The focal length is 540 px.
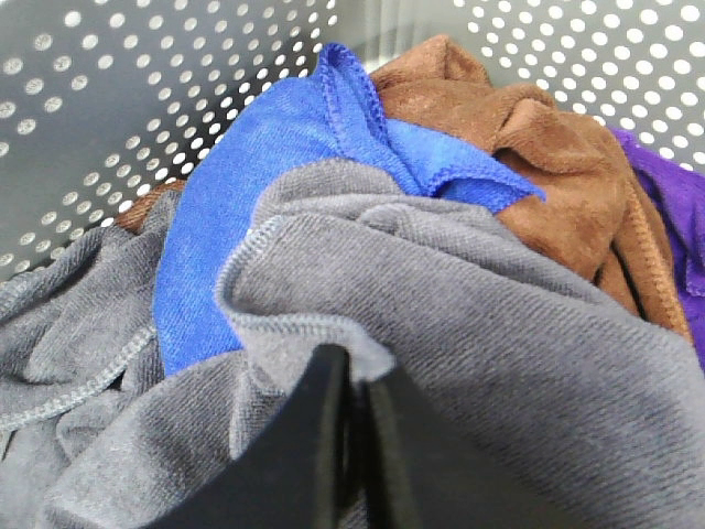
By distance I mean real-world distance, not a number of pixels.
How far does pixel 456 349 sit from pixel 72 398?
14.3 cm

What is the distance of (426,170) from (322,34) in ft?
0.315

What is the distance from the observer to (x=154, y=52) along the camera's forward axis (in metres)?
0.181

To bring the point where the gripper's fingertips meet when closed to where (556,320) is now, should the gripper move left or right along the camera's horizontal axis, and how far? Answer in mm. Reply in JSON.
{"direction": "right", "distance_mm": 51}

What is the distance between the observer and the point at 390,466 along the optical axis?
0.244ft

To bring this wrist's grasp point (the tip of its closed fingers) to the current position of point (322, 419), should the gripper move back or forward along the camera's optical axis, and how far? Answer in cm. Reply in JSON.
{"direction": "back", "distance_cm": 3.5}

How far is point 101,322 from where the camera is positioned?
0.202 m

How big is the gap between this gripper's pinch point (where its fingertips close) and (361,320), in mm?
29

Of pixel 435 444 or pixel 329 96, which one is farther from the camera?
pixel 329 96

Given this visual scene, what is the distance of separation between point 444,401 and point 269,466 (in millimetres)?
80

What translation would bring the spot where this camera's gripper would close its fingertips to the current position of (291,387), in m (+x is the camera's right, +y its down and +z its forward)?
(-0.014, 0.003, 0.009)

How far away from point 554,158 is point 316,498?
0.166 m

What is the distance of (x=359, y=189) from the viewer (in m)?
0.181

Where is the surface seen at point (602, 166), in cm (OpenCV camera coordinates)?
(9.2, -2.7, 20.0)

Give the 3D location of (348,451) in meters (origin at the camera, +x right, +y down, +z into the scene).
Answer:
(0.000, 0.040, 0.103)

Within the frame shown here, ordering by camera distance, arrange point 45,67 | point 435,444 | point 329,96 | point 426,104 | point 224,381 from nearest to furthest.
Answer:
point 435,444, point 45,67, point 224,381, point 329,96, point 426,104

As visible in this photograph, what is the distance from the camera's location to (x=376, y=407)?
0.298ft

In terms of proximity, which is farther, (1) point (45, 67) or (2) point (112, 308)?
(2) point (112, 308)

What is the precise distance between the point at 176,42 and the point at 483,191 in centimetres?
11.5

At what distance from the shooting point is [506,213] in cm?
18.6

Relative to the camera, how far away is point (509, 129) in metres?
0.194

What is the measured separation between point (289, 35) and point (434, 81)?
64 mm

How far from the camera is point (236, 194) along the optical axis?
20.2cm

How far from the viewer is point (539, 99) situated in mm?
212

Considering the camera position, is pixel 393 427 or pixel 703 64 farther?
pixel 703 64

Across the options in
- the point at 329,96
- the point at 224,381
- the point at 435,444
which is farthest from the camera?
the point at 329,96

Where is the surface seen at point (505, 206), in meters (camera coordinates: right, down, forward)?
(0.053, -0.012, 0.186)
